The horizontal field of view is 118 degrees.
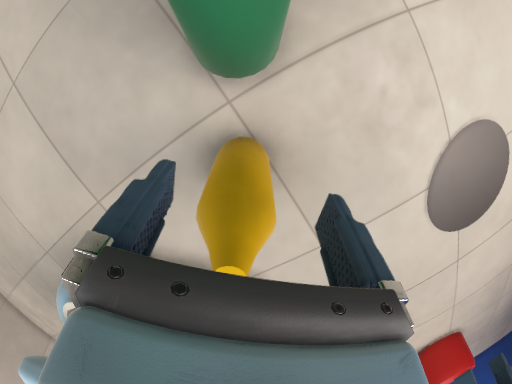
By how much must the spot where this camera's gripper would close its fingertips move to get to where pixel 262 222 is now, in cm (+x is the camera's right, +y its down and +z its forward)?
(0.9, 2.2, 5.1)

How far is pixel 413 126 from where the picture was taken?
330mm

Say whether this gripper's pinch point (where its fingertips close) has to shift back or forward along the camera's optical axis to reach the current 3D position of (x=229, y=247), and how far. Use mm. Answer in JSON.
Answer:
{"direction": "forward", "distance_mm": 21}

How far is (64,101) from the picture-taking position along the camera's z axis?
0.304 meters

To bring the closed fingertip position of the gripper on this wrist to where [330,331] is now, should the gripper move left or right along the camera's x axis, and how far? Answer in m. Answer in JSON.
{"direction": "right", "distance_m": 0.023}

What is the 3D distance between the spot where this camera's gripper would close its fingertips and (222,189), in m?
0.062

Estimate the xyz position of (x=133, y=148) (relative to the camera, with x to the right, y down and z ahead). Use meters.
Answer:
(-0.189, -0.067, 0.350)

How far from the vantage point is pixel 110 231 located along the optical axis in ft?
0.258

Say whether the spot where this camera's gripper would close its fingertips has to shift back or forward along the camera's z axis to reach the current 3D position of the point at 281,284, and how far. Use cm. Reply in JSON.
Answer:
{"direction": "back", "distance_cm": 8.7}

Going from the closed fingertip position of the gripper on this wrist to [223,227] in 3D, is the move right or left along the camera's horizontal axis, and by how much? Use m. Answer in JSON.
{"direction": "left", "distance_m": 0.021}

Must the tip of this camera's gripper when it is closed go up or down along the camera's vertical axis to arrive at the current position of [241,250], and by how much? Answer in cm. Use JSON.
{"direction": "down", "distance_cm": 3.9}

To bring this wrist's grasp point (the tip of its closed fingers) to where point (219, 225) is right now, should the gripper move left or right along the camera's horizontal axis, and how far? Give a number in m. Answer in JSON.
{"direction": "left", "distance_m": 0.025}

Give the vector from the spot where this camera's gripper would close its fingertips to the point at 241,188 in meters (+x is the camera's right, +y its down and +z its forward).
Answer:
(-0.008, -0.006, 0.056)

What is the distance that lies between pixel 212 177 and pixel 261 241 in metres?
0.085

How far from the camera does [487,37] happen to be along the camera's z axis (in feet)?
0.775

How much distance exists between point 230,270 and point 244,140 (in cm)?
19.6

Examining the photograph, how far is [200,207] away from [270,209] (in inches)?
2.44

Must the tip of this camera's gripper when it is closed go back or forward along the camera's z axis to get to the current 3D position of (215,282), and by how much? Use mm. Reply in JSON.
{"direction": "back", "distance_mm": 92}

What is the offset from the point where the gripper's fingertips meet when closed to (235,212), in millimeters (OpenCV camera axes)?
(-12, 13, 42)

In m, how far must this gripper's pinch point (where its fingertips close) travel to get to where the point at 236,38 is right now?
0.120
